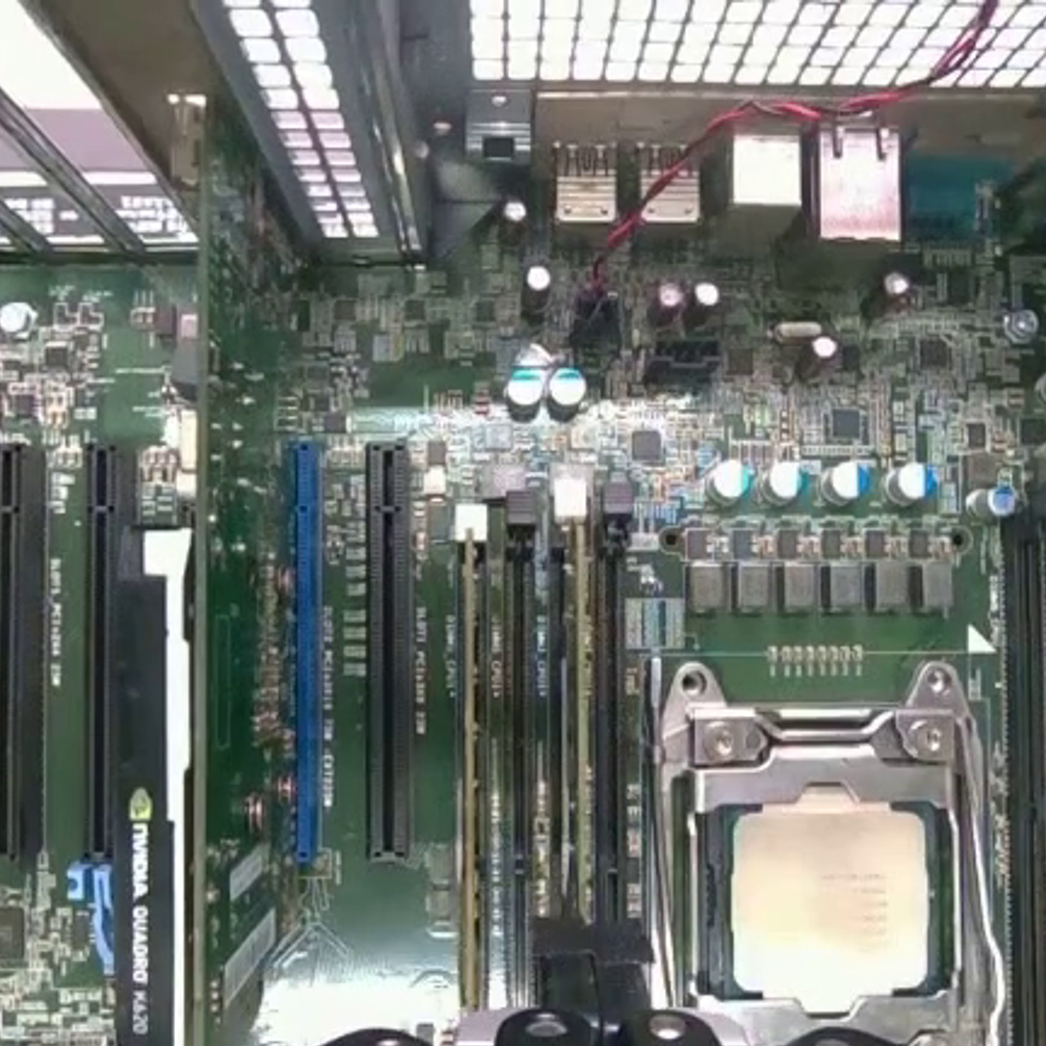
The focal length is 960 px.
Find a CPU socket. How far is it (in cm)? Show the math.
Pixel: (824, 870)
Edges: (657, 866), (986, 866)
Span in pixels = 986 - 657 = 329 px
Physical span ≈ 7.3 cm
Depth = focal length · physical span / span in pixels = 960 · 7.3 / 329 = 21.3 cm
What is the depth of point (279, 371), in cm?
18.9
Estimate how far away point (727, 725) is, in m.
0.211
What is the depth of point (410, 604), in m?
0.212
